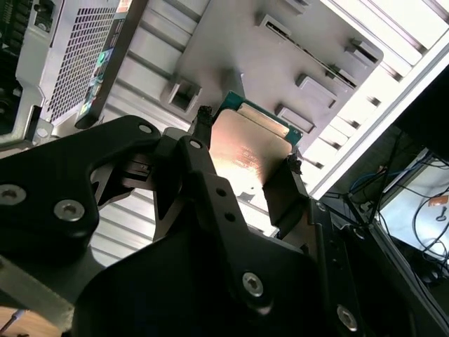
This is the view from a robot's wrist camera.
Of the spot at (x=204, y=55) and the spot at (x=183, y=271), the spot at (x=183, y=271) is higher.
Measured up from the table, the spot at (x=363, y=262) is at 0.303m.
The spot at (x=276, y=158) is 0.243m above the table.
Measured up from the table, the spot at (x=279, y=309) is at 0.332m.
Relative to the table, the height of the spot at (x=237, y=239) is 0.318m.
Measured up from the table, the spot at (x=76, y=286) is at 0.332m.
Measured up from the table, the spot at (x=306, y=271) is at 0.316m.
